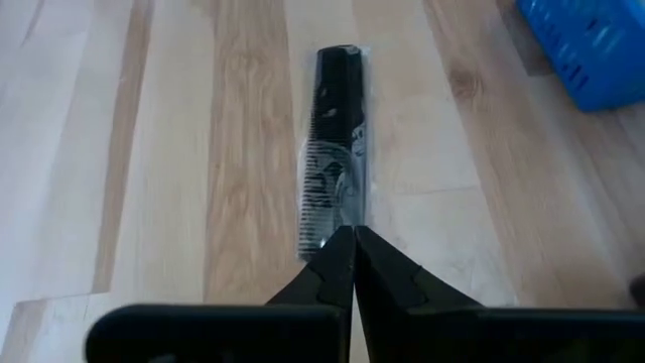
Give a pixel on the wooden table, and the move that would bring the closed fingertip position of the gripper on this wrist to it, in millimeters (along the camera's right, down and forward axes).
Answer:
(180, 151), offset (-86, -35, 65)

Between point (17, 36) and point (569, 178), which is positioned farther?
point (17, 36)

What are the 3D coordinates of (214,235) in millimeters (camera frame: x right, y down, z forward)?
(-51, 24, 154)

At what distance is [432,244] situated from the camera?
14.4cm

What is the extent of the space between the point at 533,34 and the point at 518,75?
0.032 metres

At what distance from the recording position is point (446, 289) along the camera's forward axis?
64mm

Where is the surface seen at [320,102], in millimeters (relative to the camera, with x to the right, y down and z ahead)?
(-1, -44, 177)

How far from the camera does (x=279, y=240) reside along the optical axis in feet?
0.493

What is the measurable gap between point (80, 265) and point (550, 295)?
0.683 ft

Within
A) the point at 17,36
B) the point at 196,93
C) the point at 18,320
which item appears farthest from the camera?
the point at 17,36

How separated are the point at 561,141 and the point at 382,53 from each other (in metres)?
0.103

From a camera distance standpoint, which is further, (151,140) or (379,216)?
(151,140)

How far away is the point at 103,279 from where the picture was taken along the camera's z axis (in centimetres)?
14.9

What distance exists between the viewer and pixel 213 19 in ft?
0.699

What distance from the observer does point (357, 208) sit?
5.97 inches

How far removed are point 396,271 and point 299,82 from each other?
0.461 ft

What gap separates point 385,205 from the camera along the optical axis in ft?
0.502

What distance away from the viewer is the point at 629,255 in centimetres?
13.5
